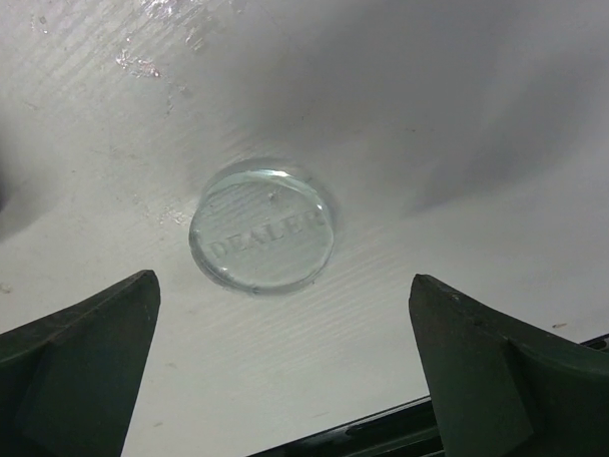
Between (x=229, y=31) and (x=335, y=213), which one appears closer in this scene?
(x=229, y=31)

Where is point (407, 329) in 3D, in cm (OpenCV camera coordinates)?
(4.9, 4.8, 21.0)

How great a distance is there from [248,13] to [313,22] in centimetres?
2.0

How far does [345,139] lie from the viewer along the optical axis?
0.16 meters

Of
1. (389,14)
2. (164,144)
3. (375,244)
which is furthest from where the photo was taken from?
(375,244)

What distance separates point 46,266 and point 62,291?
0.01 meters

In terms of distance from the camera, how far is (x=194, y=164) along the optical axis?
161 mm

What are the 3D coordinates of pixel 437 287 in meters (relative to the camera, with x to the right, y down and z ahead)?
(0.038, 0.017, 0.127)

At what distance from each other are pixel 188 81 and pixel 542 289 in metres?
0.17

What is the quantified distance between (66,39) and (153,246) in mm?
83

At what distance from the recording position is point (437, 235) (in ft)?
0.59

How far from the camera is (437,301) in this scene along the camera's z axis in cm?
12.4

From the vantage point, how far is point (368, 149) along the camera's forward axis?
6.22 inches

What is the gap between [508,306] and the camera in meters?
0.20

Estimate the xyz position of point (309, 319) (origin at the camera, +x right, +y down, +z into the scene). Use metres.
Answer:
(0.002, 0.043, 0.206)

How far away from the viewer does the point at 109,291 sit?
12.0 centimetres

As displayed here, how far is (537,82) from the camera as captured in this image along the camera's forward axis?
0.476 ft

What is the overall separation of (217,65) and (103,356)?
9.4 cm

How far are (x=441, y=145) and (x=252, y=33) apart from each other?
0.08m

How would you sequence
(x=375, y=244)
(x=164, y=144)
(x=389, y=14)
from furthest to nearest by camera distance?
(x=375, y=244) > (x=164, y=144) > (x=389, y=14)

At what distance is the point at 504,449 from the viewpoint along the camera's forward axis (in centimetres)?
8.6

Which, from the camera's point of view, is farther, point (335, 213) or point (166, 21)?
point (335, 213)
